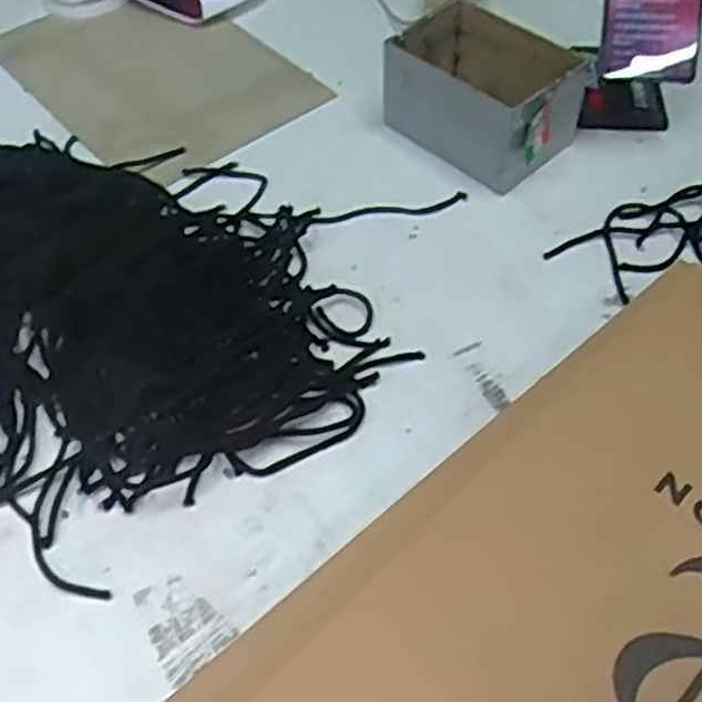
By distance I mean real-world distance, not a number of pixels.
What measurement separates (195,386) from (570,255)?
29.4 centimetres

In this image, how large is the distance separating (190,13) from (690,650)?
2.441 ft

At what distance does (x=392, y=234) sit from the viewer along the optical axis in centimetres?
65.4

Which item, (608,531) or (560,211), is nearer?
(608,531)

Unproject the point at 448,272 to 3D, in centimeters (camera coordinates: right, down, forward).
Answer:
(7.3, -5.9, 63.1)

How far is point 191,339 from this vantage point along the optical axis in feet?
1.796

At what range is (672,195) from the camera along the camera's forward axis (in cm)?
66.7

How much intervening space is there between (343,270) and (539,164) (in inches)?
7.34

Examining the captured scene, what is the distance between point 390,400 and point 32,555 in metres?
0.235

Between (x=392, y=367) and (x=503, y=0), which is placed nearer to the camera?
(x=392, y=367)

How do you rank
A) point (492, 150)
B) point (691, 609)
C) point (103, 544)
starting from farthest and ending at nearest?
point (492, 150) > point (103, 544) > point (691, 609)

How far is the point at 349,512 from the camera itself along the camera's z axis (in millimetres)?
505

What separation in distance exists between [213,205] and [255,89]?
18.7 centimetres

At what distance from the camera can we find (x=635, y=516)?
437 mm

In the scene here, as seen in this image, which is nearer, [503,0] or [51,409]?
[51,409]

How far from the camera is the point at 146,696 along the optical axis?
444 mm

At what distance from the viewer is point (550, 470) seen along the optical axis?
44.5cm

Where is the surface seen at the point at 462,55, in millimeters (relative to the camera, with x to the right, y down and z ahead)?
(100, -266, 745)

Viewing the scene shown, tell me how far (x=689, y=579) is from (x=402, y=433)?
19.1 cm

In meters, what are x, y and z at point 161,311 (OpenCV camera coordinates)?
(-0.123, -0.025, 0.547)

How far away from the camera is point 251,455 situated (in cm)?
52.9

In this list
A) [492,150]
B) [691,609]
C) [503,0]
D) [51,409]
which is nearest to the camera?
[691,609]

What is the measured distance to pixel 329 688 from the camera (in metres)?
0.419
